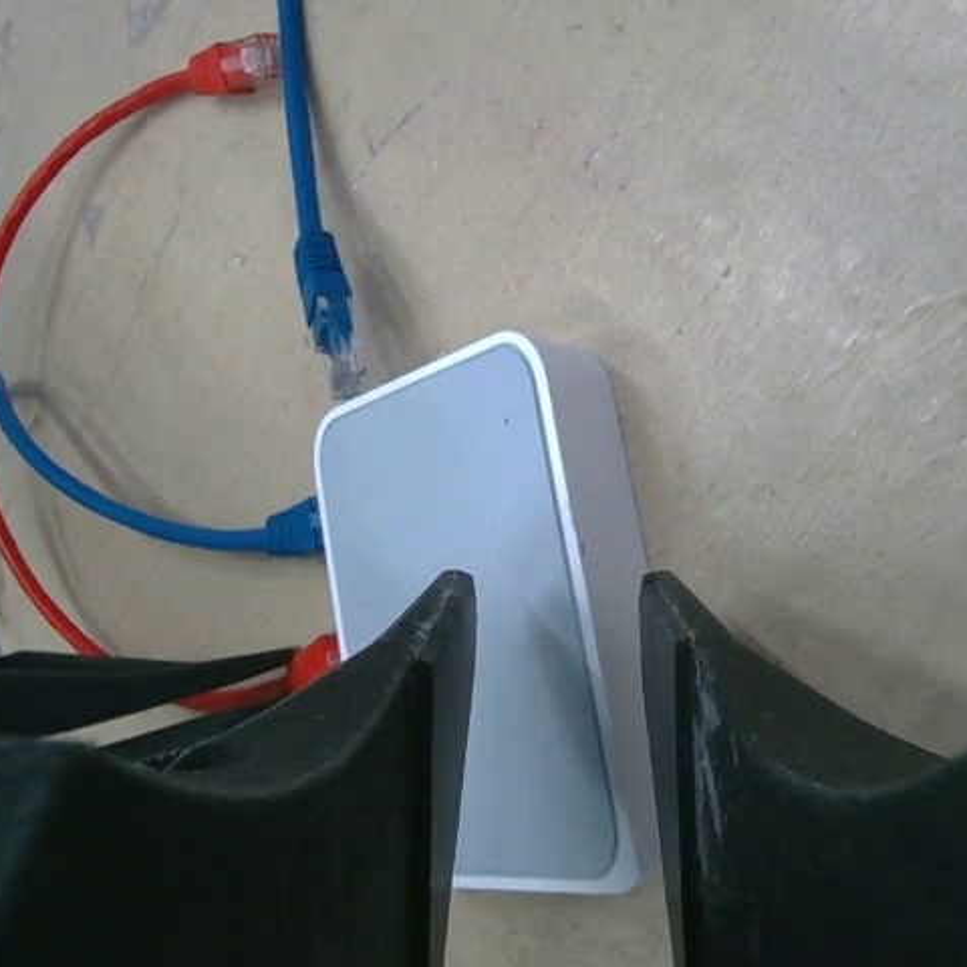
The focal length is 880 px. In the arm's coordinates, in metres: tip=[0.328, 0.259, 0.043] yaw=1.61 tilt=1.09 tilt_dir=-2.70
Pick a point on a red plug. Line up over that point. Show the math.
Red plug: pixel (232, 65)
Going straight down, the gripper lands at: (579, 649)
Error right in the image ≈ -0.122 m
Error up in the image ≈ 0.162 m
Image right, in the arm's axes = (cos(yaw), sin(yaw)) = (cos(1.61), sin(1.61)) = (-0.039, 0.999)
Image up, in the arm's axes = (-sin(yaw), cos(yaw)) = (-0.999, -0.039)
Move = error right · image right + error up · image up = -0.122 · (-0.039, 0.999) + 0.162 · (-0.999, -0.039) = (-0.157, -0.128) m
Goal = tip + move = (0.328, 0.259) + (-0.157, -0.128) = (0.171, 0.131) m
Length of the move = √((-0.157)² + (-0.128)²) = 0.203 m
Already lined up (within 0.02 m)? 0.203 ≥ 0.02, so no
